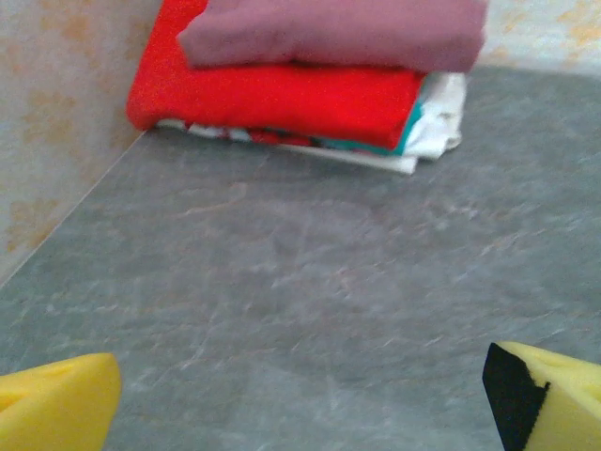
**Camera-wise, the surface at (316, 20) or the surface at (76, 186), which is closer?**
the surface at (316, 20)

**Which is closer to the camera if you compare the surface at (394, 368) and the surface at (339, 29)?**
the surface at (394, 368)

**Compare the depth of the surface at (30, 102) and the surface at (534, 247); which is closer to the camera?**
the surface at (534, 247)

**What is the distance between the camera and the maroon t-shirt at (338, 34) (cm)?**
about 26.7 centimetres

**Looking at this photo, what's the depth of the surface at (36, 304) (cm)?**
about 24.3 centimetres

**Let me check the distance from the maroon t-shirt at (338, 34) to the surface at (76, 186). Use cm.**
about 28.3 centimetres

